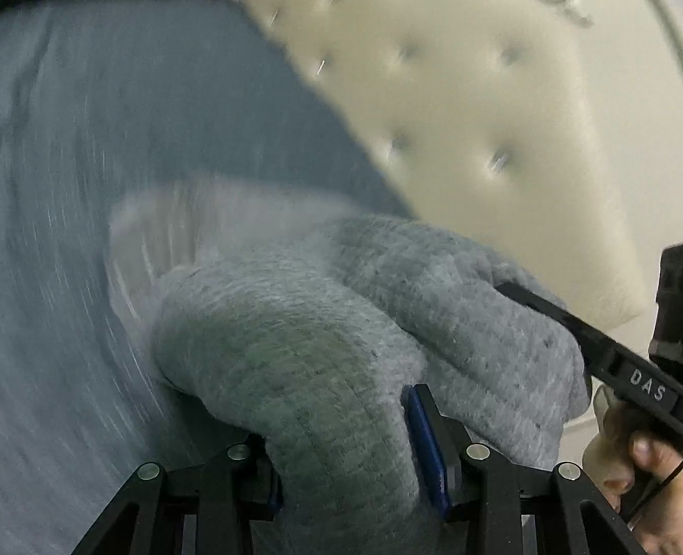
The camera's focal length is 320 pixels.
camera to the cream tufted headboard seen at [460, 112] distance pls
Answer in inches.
13.2in
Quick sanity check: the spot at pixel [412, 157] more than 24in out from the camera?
No
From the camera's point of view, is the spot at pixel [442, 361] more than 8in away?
No
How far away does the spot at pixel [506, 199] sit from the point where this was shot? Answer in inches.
13.0in
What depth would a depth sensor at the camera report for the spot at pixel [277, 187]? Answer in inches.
11.5in
